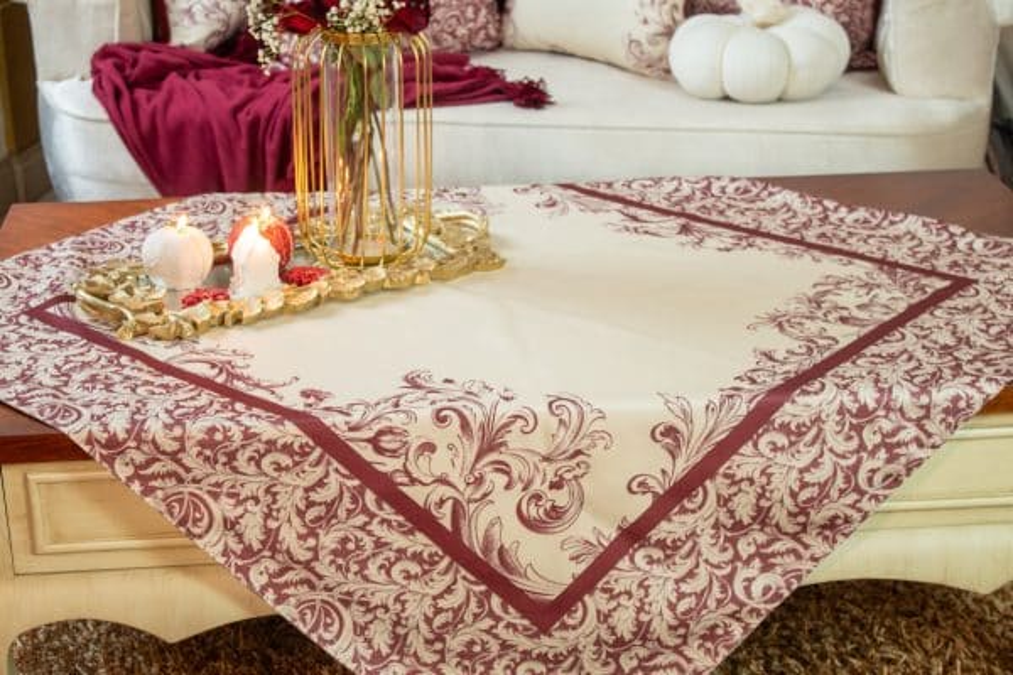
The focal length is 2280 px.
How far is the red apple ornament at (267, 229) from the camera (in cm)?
239.7
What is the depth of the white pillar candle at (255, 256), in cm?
235.3
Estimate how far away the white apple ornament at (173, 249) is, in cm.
234.4
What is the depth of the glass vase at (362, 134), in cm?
241.9
